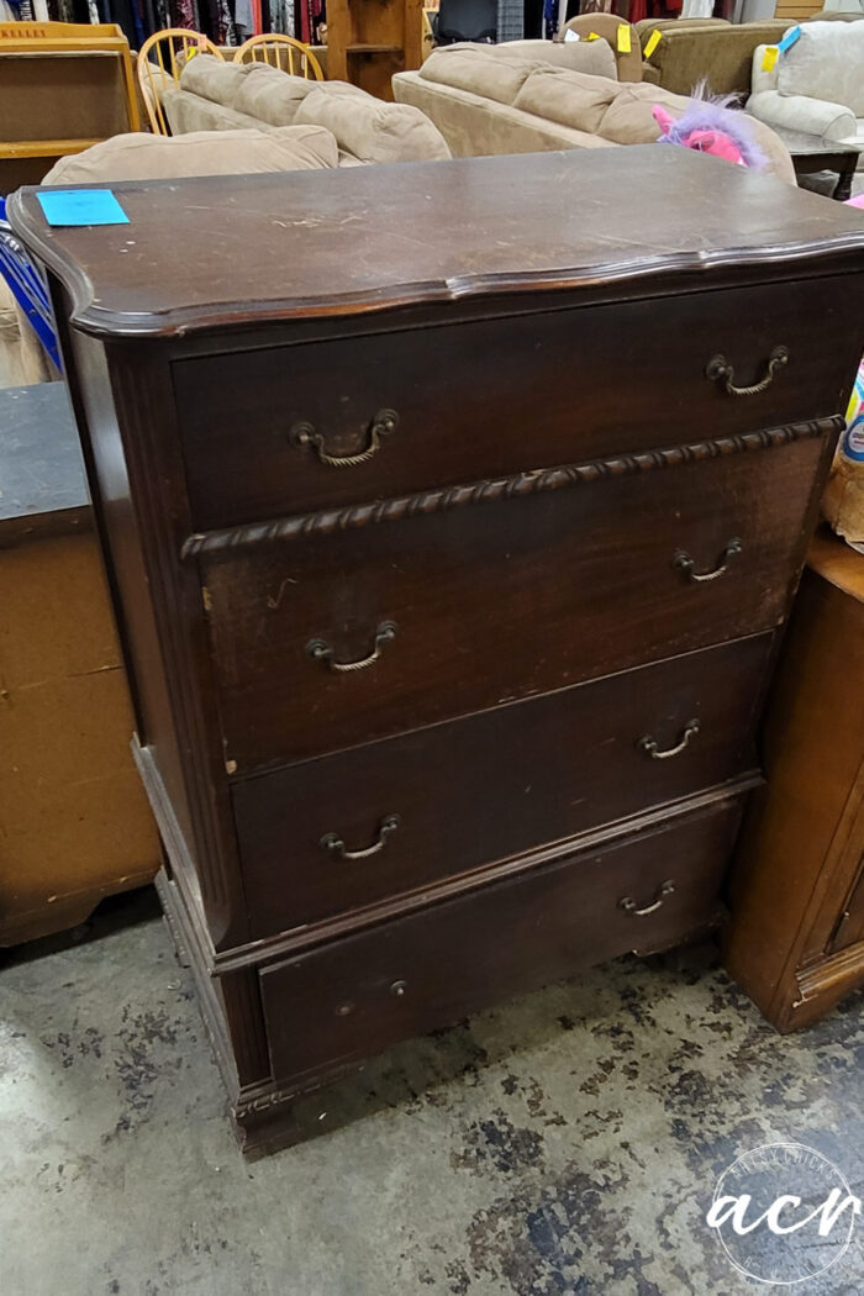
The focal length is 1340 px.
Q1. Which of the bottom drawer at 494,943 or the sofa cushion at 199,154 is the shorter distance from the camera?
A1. the bottom drawer

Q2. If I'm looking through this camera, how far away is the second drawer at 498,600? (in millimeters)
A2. 1673 millimeters

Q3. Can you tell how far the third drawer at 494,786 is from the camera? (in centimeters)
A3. 185 centimeters

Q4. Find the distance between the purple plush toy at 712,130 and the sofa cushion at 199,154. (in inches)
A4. 35 inches

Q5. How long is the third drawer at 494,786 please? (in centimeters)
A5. 75 centimeters

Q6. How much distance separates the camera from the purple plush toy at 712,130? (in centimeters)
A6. 223 centimeters

